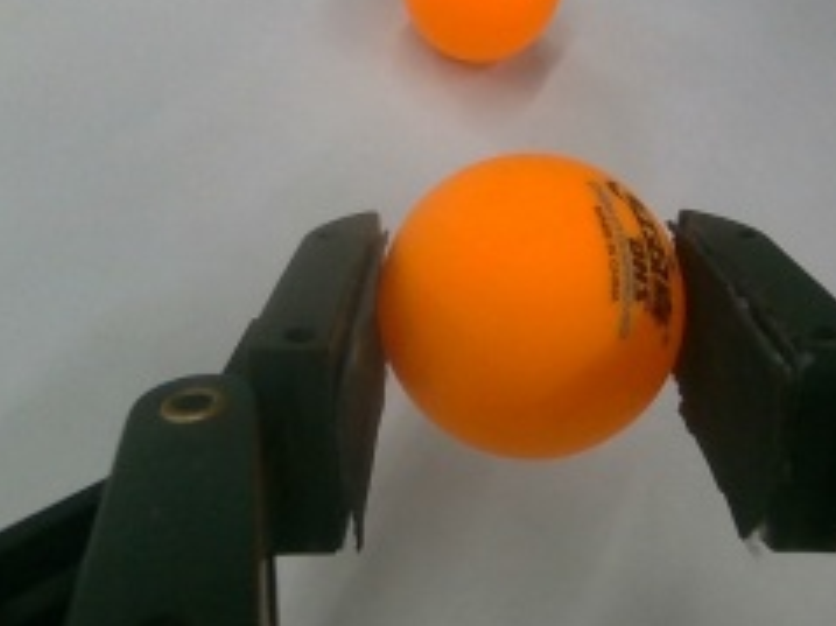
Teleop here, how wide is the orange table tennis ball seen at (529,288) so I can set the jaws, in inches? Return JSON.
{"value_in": 1.3}
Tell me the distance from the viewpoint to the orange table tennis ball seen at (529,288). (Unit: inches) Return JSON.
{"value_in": 2.9}
